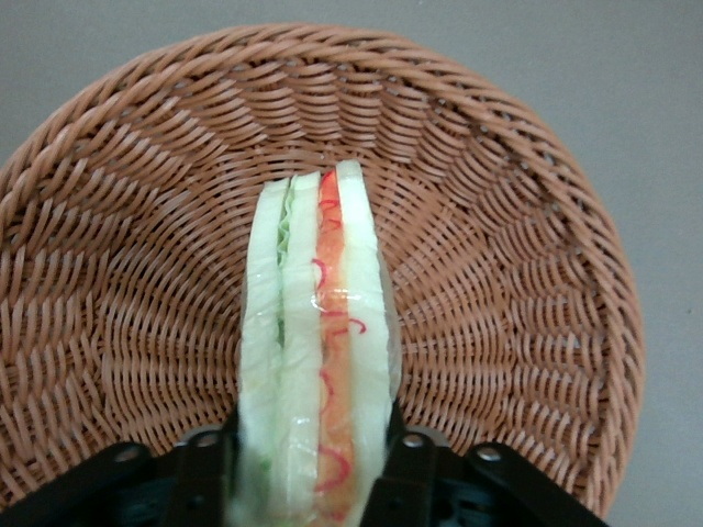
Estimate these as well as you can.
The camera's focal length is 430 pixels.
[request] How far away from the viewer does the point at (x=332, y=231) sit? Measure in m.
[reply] 0.150 meters.
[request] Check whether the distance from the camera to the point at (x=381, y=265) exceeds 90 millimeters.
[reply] Yes.
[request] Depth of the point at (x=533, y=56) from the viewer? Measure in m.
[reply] 0.224 meters.
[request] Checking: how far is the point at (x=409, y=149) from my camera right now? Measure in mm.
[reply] 203 millimeters.
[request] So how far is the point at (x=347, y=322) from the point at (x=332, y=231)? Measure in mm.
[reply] 35 millimeters.
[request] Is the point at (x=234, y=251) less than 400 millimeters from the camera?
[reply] Yes.
